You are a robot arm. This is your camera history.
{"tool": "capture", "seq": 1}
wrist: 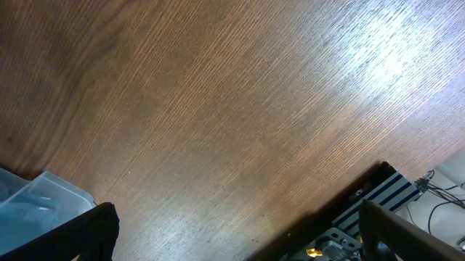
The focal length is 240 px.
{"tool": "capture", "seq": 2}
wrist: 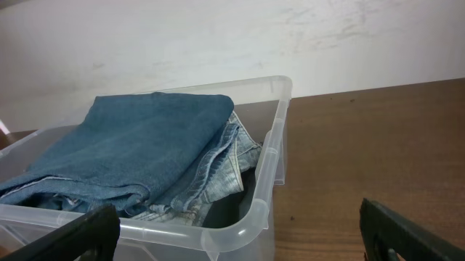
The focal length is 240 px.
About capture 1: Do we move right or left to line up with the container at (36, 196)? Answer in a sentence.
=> Pretty sure it's left.
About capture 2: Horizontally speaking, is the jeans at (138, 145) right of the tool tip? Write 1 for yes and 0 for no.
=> 0
